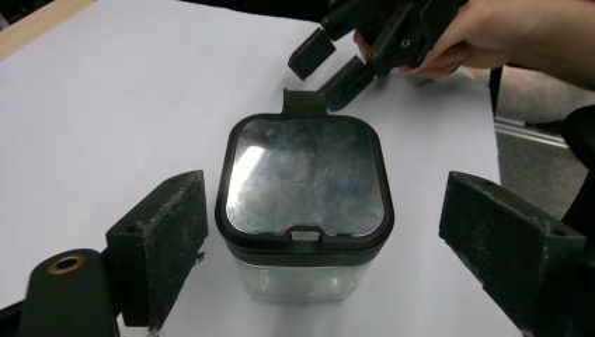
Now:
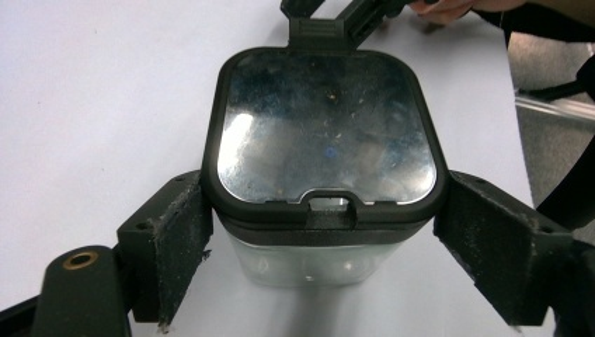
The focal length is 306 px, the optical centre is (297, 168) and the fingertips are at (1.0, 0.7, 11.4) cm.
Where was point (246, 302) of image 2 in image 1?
[246, 315]
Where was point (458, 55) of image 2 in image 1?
[446, 106]
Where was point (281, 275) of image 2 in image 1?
[275, 291]
